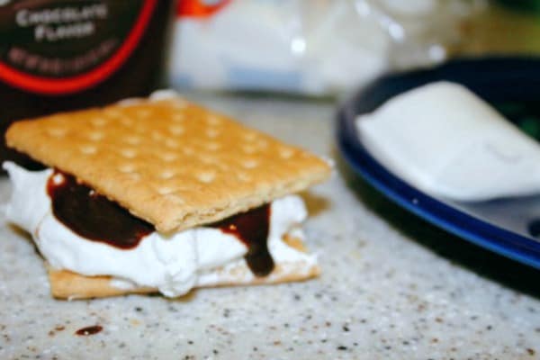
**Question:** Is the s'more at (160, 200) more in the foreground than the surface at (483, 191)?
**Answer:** yep

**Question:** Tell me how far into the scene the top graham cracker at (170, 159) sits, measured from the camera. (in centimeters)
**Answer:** 27.2cm

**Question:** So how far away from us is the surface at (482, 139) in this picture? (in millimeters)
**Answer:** 302mm

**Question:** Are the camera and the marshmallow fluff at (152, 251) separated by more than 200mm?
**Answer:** yep

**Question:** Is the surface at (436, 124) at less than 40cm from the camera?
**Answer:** yep

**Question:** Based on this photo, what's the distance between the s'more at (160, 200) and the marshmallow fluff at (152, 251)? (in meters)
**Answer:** 0.014m

